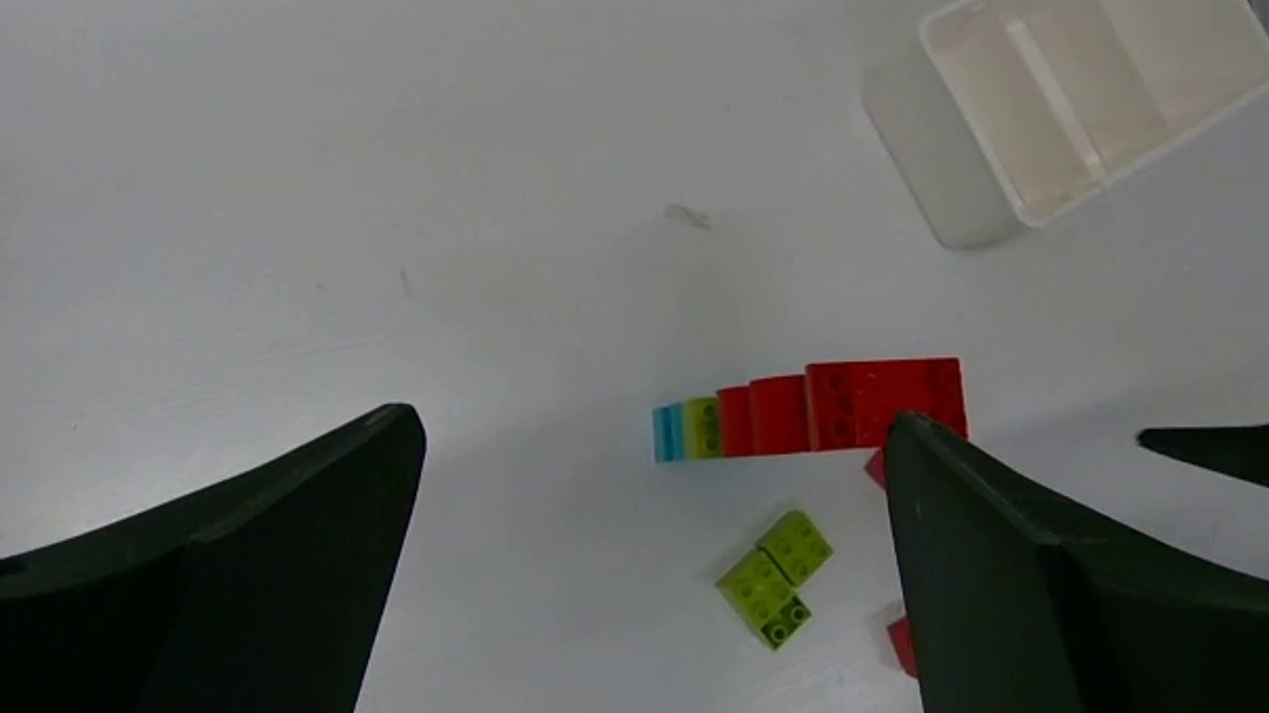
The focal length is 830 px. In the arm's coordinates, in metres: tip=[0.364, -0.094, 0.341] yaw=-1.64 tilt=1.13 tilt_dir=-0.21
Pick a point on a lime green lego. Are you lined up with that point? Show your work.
Lime green lego: pixel (792, 543)
Spot straight below the gripper: (491, 492)
Gap right in the image ≈ 0.172 m
Gap up in the image ≈ -0.026 m
Image right, in the arm's axes = (cos(yaw), sin(yaw)) = (cos(-1.64), sin(-1.64)) = (-0.069, -0.998)
Image up, in the arm's axes = (-sin(yaw), cos(yaw)) = (0.998, -0.069)
Move = gap right × image right + gap up × image up = 0.172 × (-0.069, -0.998) + (-0.026) × (0.998, -0.069) = (-0.038, -0.170) m
New position = tip + move = (0.364, -0.094) + (-0.038, -0.170) = (0.326, -0.264) m
Distance to move = √((-0.038)² + (-0.170)²) = 0.174 m
Lined up (within 0.02 m)? 0.174 ≥ 0.02, so no
